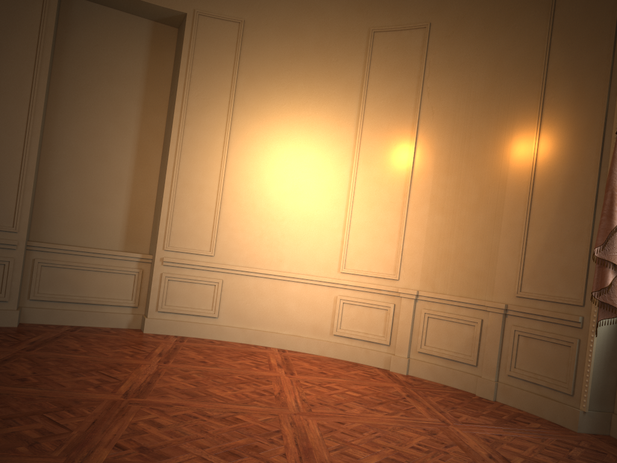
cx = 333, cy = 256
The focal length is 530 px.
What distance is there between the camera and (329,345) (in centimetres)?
605

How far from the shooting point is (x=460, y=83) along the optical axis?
5.54 metres

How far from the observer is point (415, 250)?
5.69 meters

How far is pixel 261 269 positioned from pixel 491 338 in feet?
8.89

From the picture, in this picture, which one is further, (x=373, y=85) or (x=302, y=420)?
(x=373, y=85)

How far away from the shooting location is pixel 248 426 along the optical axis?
10.8 ft

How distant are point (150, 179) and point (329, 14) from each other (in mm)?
2934

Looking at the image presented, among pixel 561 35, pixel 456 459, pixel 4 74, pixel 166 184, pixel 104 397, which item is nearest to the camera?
pixel 456 459

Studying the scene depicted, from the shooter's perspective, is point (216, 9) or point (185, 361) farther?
point (216, 9)

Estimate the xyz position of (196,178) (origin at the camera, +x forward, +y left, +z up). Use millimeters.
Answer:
(6247, 1602, 905)

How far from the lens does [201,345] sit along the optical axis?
5.77m

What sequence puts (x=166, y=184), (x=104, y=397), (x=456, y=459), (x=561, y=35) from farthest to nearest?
1. (x=166, y=184)
2. (x=561, y=35)
3. (x=104, y=397)
4. (x=456, y=459)

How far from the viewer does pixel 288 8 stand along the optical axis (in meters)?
6.33

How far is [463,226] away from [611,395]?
2.02 m

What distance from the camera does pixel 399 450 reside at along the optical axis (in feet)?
10.5

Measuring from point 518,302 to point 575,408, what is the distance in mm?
1029

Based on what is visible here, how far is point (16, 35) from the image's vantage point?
17.6 feet

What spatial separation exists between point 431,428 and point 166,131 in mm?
4772

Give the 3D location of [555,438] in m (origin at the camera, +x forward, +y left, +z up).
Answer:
(3.87, -1.61, -1.32)

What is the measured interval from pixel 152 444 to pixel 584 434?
3.16 m

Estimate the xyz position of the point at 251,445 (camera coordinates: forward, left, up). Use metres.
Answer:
(2.97, 0.45, -1.05)

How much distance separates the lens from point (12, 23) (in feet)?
17.4
